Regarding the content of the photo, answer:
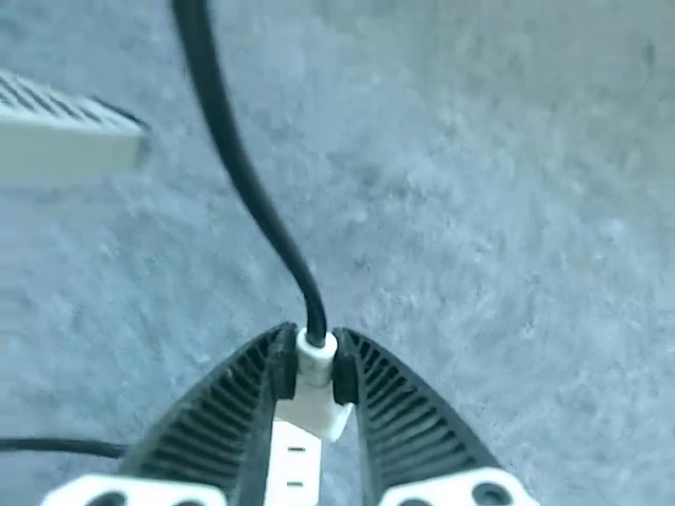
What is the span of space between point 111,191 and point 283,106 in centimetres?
9.0

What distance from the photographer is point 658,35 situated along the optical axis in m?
0.25

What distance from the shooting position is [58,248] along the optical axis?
0.706 feet

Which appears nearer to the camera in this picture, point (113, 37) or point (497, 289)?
point (497, 289)

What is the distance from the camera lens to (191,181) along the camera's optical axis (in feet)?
0.73

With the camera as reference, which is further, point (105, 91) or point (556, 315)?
point (105, 91)

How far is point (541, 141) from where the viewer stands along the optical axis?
0.23 meters

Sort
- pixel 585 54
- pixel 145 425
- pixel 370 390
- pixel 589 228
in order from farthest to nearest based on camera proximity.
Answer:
pixel 585 54 > pixel 589 228 > pixel 145 425 > pixel 370 390

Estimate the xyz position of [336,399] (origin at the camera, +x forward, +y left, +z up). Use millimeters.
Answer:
(120, 3, -37)

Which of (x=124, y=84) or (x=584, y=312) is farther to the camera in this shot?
(x=124, y=84)

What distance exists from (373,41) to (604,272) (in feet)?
0.52

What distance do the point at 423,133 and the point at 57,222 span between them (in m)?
0.17

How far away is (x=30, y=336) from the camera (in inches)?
8.12

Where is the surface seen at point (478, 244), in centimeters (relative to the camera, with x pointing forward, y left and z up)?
(21.7, -5.9, 0.4)

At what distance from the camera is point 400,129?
0.756 feet

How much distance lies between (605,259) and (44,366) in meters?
0.25

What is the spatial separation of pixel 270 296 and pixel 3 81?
0.13 meters

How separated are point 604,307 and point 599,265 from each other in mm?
19

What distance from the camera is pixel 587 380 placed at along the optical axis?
202 millimetres

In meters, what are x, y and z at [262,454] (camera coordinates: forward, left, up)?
(0.092, 0.017, -0.039)

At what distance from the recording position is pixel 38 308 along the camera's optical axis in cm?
20.9

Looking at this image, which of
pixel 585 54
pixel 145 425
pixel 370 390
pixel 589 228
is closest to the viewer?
pixel 370 390

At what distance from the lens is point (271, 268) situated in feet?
0.70
